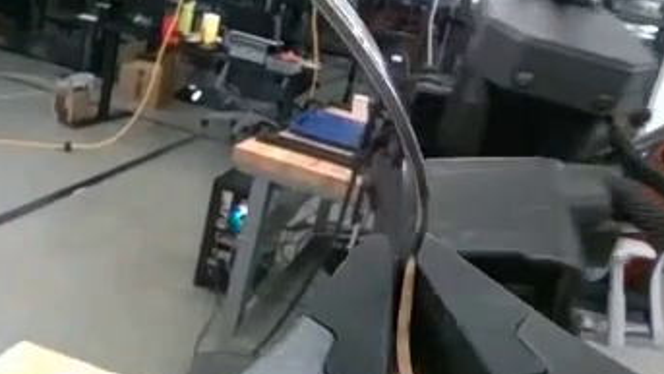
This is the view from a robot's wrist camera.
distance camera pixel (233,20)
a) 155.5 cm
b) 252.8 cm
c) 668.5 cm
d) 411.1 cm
d) 411.1 cm

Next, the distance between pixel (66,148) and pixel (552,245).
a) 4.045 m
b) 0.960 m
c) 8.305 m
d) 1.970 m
a) 4.045 m

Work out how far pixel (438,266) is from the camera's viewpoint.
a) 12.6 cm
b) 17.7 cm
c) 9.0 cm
c) 9.0 cm

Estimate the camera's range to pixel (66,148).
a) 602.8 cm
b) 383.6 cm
b) 383.6 cm

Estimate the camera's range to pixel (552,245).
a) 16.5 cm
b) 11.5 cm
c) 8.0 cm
a) 16.5 cm

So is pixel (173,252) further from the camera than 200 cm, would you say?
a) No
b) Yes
b) Yes

